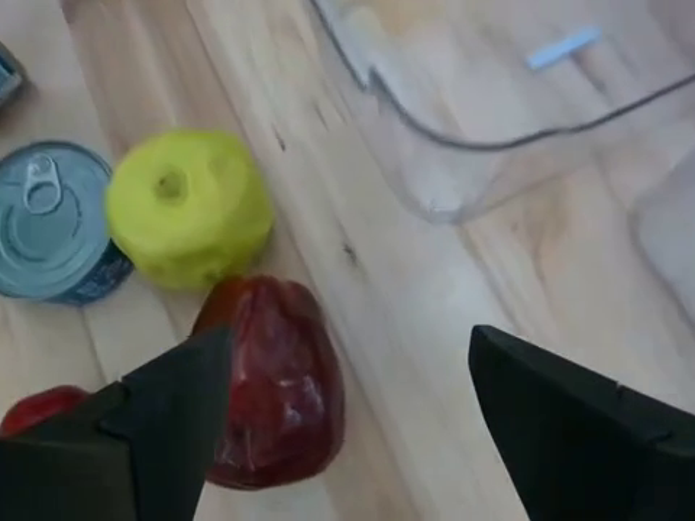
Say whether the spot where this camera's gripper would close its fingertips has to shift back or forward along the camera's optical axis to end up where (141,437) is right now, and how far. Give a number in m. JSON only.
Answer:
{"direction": "back", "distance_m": 0.050}

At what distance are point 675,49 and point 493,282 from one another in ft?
0.52

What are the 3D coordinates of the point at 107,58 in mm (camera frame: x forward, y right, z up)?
(285, -151, 127)

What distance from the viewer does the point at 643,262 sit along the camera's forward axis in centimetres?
23.7

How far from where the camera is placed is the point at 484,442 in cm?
22.3

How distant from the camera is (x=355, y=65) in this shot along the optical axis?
0.890 ft

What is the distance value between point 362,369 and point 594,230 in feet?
0.43

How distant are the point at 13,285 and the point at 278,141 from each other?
157 millimetres

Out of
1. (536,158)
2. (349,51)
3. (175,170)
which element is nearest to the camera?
(175,170)

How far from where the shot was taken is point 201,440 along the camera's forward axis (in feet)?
0.27

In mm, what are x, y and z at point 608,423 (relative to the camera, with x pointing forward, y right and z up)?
(67, 35, -22)

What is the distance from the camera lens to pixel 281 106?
26.9 centimetres

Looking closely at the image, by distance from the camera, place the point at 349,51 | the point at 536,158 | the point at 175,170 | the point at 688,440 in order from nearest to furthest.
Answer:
the point at 688,440, the point at 175,170, the point at 536,158, the point at 349,51

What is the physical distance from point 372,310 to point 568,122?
14.1 centimetres

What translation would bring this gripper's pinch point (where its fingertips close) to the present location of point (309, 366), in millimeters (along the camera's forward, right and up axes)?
(72, -16, -22)

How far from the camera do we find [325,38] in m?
0.28

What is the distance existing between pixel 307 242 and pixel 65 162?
0.441 feet

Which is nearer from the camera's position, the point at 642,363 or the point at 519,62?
the point at 642,363

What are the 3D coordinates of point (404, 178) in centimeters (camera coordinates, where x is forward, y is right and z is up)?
(25.4, 3.0, 4.3)

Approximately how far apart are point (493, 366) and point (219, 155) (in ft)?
0.47

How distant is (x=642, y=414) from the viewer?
0.224 feet

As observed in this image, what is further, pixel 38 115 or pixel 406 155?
pixel 38 115

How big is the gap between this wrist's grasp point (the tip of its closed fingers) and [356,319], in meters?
0.13

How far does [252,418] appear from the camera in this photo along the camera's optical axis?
16.7 cm

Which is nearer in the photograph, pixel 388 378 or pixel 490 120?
pixel 388 378

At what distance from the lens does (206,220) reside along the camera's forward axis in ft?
0.62

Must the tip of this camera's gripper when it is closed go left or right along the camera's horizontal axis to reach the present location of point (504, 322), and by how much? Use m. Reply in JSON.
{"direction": "right", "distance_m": 0.074}
